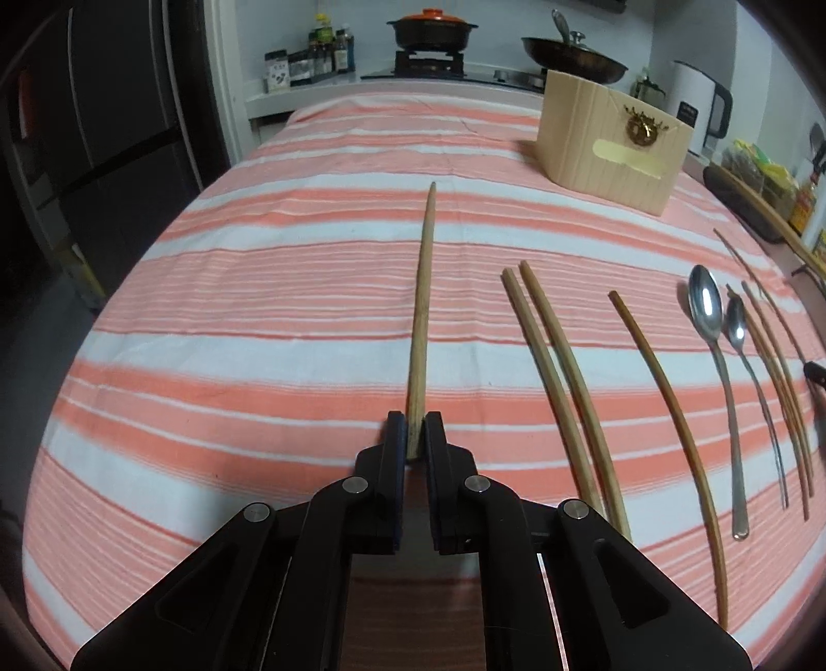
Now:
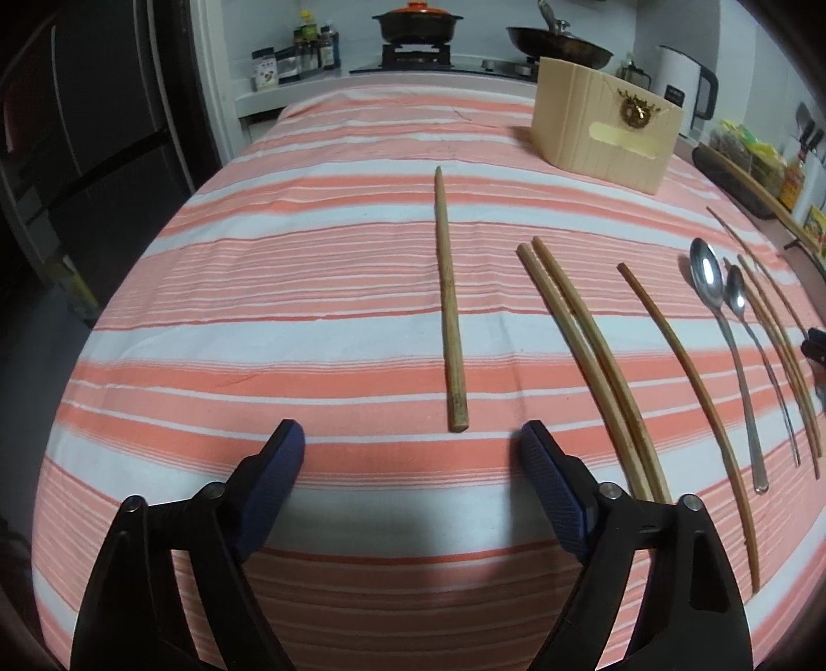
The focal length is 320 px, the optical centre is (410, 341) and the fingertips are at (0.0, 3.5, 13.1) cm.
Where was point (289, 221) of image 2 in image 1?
[280, 234]
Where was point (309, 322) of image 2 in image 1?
[285, 341]
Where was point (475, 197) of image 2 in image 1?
[467, 216]
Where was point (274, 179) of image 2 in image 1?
[271, 188]
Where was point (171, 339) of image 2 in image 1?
[159, 348]
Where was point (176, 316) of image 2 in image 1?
[166, 324]
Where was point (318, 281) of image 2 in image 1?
[299, 299]
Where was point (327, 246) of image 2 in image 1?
[312, 263]
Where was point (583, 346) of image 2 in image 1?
[556, 380]
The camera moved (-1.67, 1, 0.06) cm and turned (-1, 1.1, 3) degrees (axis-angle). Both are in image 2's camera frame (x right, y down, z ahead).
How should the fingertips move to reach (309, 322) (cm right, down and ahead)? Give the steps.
Match in image 1: (285, 341)
Lens distortion: too large to triangulate
Depth by eye ≈ 14.9 cm
Right of the camera ≈ -4.9 cm
Down from the camera ≈ -0.9 cm
Offset = (right, down, depth) - fingertips = (-4.9, -0.9, 14.9) - (0.0, 3.5, 13.1) = (-4.9, -4.4, 1.8) cm
Between the fingers? no
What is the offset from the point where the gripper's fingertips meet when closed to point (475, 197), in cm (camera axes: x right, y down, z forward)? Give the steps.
Match in image 1: (467, 216)
Lens distortion: too large to triangulate
Depth by eye ≈ 22.2 cm
Right of the camera ≈ 5.0 cm
Down from the camera ≈ -10.9 cm
Offset = (right, down, depth) - fingertips = (5.0, -10.9, 22.2) - (0.0, 3.5, 13.1) = (5.0, -14.4, 9.1) cm
Between the fingers? no
